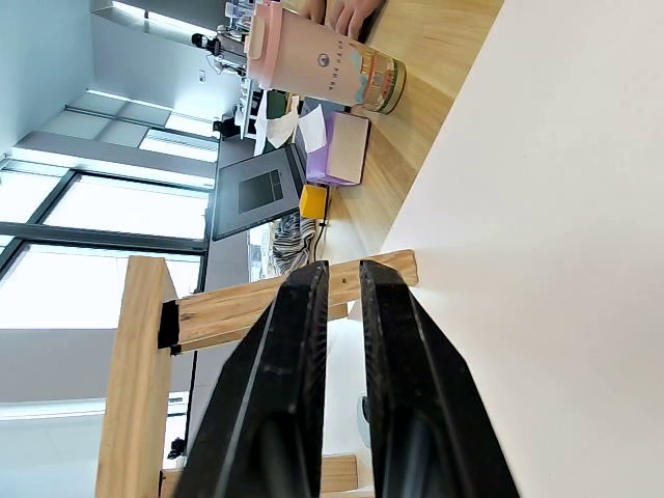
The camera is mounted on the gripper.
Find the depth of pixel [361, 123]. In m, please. 0.491 m
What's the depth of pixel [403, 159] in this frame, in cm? 38.9 cm
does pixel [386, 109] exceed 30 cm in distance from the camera yes
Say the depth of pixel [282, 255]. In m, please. 0.802 m
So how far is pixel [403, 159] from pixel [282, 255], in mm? 482 mm
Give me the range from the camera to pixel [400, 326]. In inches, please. 2.6 in
